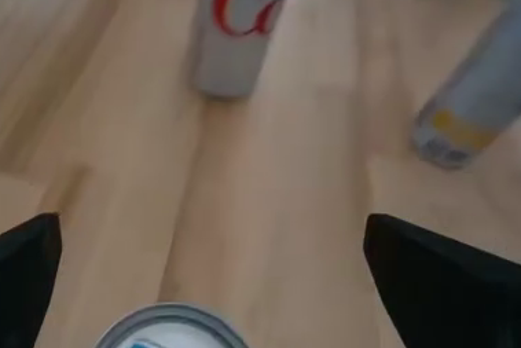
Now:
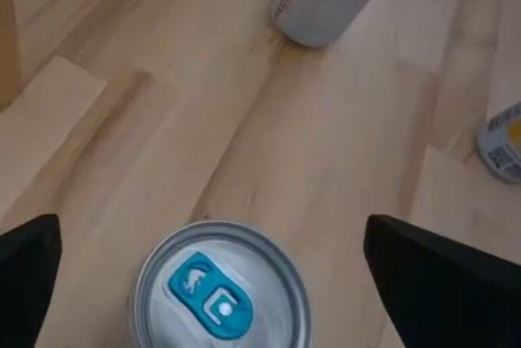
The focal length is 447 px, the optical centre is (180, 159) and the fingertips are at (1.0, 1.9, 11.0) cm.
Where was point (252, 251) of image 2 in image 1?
[196, 327]
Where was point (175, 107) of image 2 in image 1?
[118, 192]
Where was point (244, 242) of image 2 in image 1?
[186, 320]
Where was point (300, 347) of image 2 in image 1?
out of view
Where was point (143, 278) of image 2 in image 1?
out of view
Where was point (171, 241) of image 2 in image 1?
[107, 340]
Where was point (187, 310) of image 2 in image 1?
out of view
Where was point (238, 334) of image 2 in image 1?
out of view
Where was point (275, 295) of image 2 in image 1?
out of view
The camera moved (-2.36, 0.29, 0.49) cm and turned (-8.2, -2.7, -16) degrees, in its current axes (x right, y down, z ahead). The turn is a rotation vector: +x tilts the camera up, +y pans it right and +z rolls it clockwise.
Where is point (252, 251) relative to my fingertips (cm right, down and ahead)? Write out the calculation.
Same point in image 1: (196, 327)
Lens distortion: small
Corrected for the turn = (196, 327) rotated by (8.2, 2.7, 16) degrees = (179, 259)
Parallax in x = 179 - 252 = -73 px
Pixels from centre = 179 - 180 = -1 px
Depth = (focal length * move right - pixels from centre * move ahead) / parallax = (447 * (-2.36) - (-1) * 0.49) / (-73) = (-1054.92 - (-0.49)) / (-73) = -1054.43 / (-73) = 14.4 cm
Right of the camera = (x - centre x) * depth / focal length = (252 - 180) * 14.4 / 447 = 2.3 cm
Down from the camera = (y - centre y) * depth / focal length = (251 - 159) * 14.4 / 447 = 3.0 cm
Offset = (right, down, depth) - fingertips = (2.3, 3.0, 14.4) - (1.0, 1.9, 11.0) = (1.3, 1.1, 3.4) cm
Between the fingers? no
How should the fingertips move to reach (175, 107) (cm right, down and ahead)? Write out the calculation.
Same point in image 1: (118, 192)
Lens distortion: small
Corrected for the turn = (118, 192) rotated by (8.2, 2.7, 16) degrees = (141, 113)
Parallax in x = 141 - 175 = -34 px
Pixels from centre = 141 - 180 = -39 px
Depth = (focal length * move right - pixels from centre * move ahead) / parallax = (447 * (-2.36) - (-39) * 0.49) / (-34) = (-1054.92 - (-19.11)) / (-34) = -1035.81 / (-34) = 30.5 cm
Right of the camera = (x - centre x) * depth / focal length = (175 - 180) * 30.5 / 447 = -0.3 cm
Down from the camera = (y - centre y) * depth / focal length = (107 - 159) * 30.5 / 447 = -3.5 cm
Offset = (right, down, depth) - fingertips = (-0.3, -3.5, 30.5) - (1.0, 1.9, 11.0) = (-1.3, -5.4, 19.5) cm
Between the fingers? no
